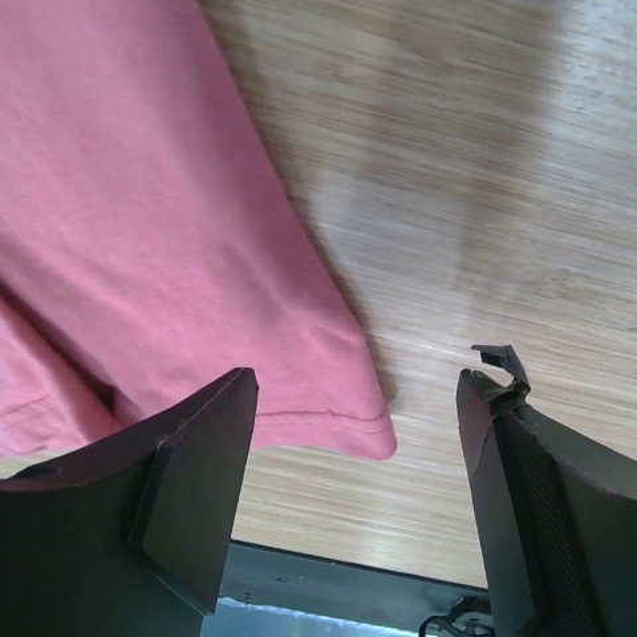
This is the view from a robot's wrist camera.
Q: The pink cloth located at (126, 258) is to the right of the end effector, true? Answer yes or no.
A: no
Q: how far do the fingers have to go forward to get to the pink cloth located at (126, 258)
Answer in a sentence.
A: Ignoring sideways offset, the pink cloth located at (126, 258) is ahead of the fingertips along the tool axis by 3.3 centimetres.
